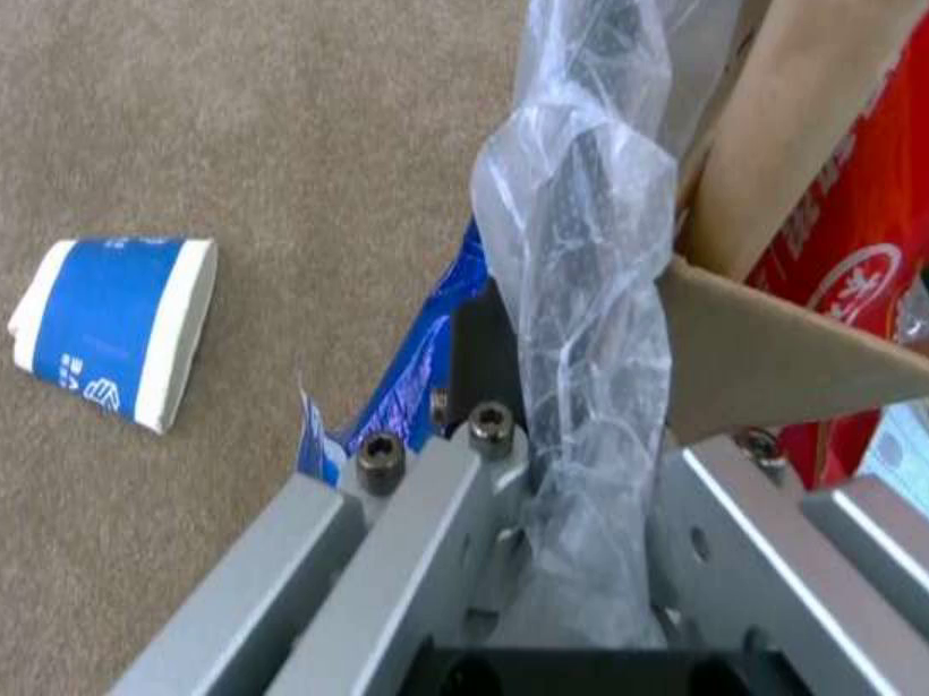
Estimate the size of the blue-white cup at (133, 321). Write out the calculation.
True span ≈ 12.2 cm
Endpoints: (26, 290), (197, 340)
Span in the image = sqrt((197 - 26)^2 + (340 - 290)^2) = 178 px
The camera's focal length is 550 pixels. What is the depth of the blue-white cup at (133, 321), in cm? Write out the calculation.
Distance from the camera = focal length * true span / span in the image = 550 * 12.2 / 178 = 37.7 cm
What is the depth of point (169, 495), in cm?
37.9
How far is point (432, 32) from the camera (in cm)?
54.2
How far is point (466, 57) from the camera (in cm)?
53.7
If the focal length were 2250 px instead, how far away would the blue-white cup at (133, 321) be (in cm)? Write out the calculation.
Distance from the camera = focal length * true span / span in the image = 2250 * 12.2 / 178 = 154.2 cm
